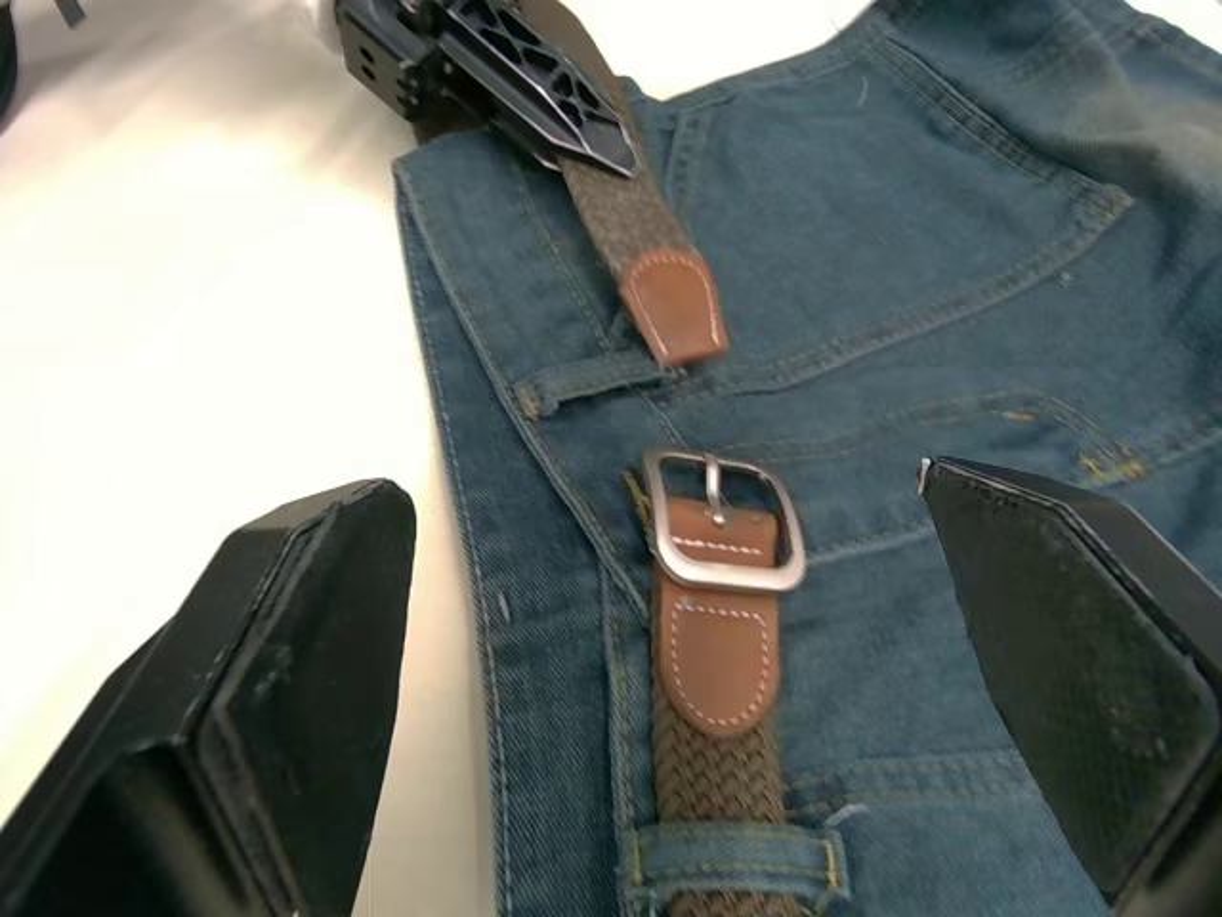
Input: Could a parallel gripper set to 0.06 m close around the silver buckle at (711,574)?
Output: yes
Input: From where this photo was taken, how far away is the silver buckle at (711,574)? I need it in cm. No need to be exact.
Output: 18 cm
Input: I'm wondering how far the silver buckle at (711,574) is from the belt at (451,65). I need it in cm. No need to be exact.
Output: 19 cm
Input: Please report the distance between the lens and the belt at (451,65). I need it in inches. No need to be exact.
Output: 10 in
